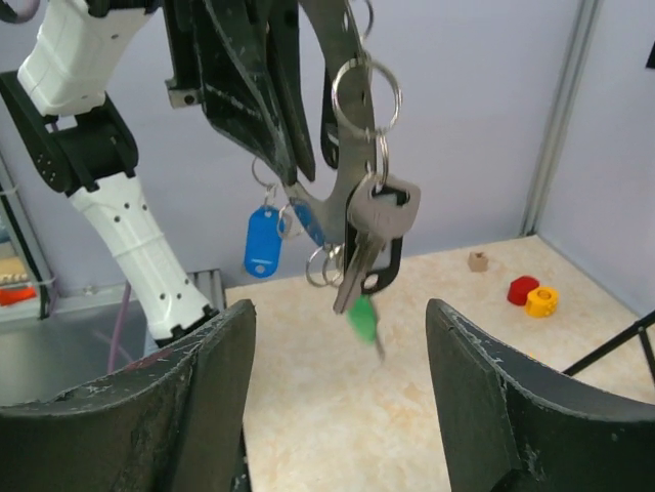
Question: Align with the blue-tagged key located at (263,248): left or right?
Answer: Left!

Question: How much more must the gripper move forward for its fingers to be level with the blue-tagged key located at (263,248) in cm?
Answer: 10.1 centimeters forward.

